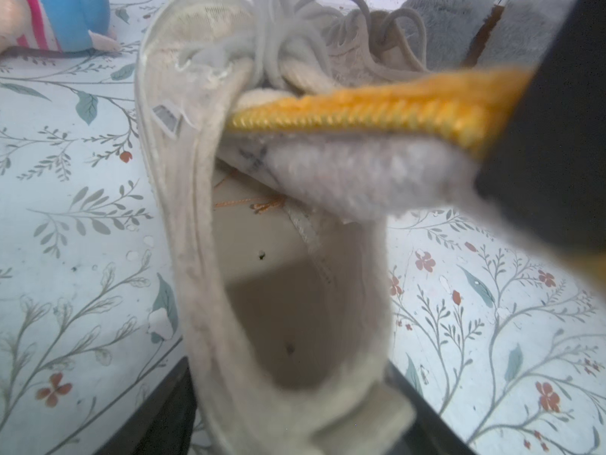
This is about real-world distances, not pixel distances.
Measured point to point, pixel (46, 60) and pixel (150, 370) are two hundred fifty-seven millimetres apart.
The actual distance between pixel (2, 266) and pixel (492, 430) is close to two hundred sixty-four millimetres.
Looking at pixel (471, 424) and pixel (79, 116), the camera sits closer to pixel (471, 424).
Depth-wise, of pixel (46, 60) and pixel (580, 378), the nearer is pixel (580, 378).
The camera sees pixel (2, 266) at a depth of one hundred twenty-two millimetres.
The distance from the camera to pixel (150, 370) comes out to one hundred fifteen millimetres.
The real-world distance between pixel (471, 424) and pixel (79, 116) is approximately three hundred eight millimetres.
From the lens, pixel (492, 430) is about one hundred thirty-six millimetres away.
